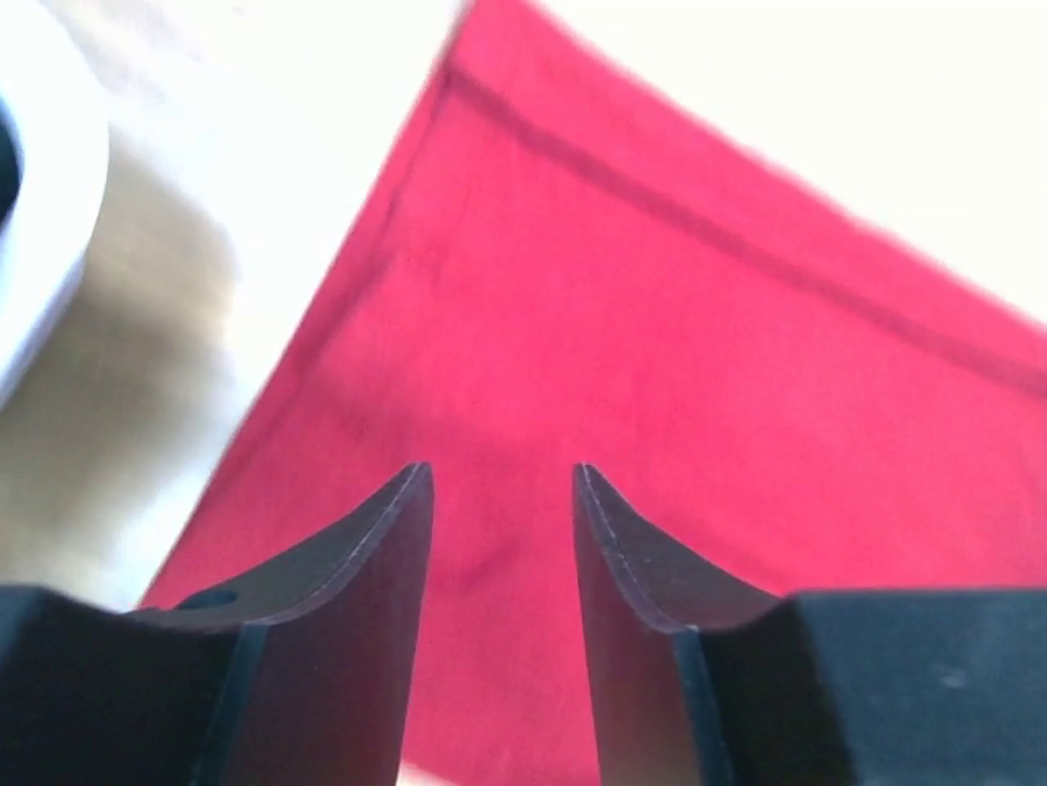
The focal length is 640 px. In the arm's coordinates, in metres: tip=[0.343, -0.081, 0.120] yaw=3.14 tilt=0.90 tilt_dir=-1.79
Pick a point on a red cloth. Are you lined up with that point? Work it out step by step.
Red cloth: at (568, 279)
Where the gripper would land if lowered vertically: (443, 449)
Offset right in the image ≈ 0.051 m
Offset up in the image ≈ 0.068 m
Image right, in the arm's axes = (cos(yaw), sin(yaw)) = (cos(3.14), sin(3.14)) = (-1.000, 0.002)
Image up, in the arm's axes = (-sin(yaw), cos(yaw)) = (-0.002, -1.000)
Move = offset right * image right + offset up * image up = 0.051 * (-1.000, 0.002) + 0.068 * (-0.002, -1.000) = (-0.051, -0.068) m
Target = tip + move = (0.343, -0.081) + (-0.051, -0.068) = (0.292, -0.149) m
Length of the move = sqrt((-0.051)^2 + (-0.068)^2) = 0.085 m
Lined up (within 0.02 m)? 0.085 >= 0.02, so no
